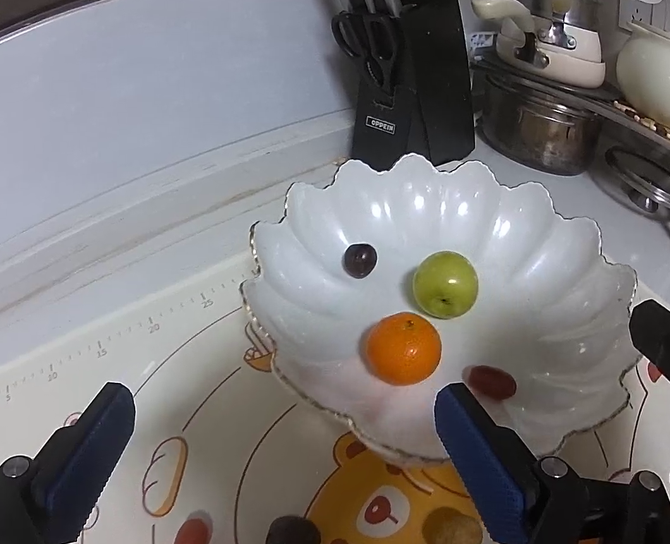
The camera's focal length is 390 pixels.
**Question:** Who is nearer to the camera, the dark grape at (360, 260) or the black knife block at (416, 82)?
**Answer:** The dark grape.

**Question:** What's the depth of the dark plum at (292, 541) in this frame in millimetres? A rough figure will do.
**Answer:** ~159 millimetres.

**Question:** Which one's nearer, the green fruit at (444, 284) or the white scalloped bowl at (416, 170)?
**Answer:** The green fruit.

**Question:** Depth estimate for pixel (40, 285), please. In millimetres, please. A rough figure will do.
**Answer:** ~314 millimetres.

**Question:** Which one is more in the foreground, the yellowish fruit at (454, 532) or the red grape at (493, 380)?
**Answer:** The yellowish fruit.

**Question:** Pixel (571, 35) — depth in millimetres? A rough figure will do.
**Answer:** ~377 millimetres.

